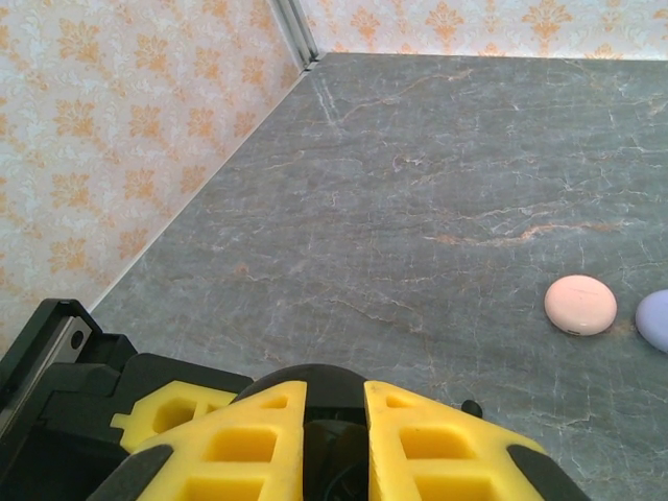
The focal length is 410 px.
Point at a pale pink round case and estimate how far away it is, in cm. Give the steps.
Position in the image: (580, 305)
Endpoints: (580, 276), (580, 335)
Span in the image = 335 − 276 = 59 px
Actual span ≈ 4.8 cm
Depth = focal length × actual span ÷ span in the image = 410 × 4.8 ÷ 59 = 33.4 cm
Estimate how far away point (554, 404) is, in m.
0.297
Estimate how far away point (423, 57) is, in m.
0.626
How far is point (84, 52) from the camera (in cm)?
52.1
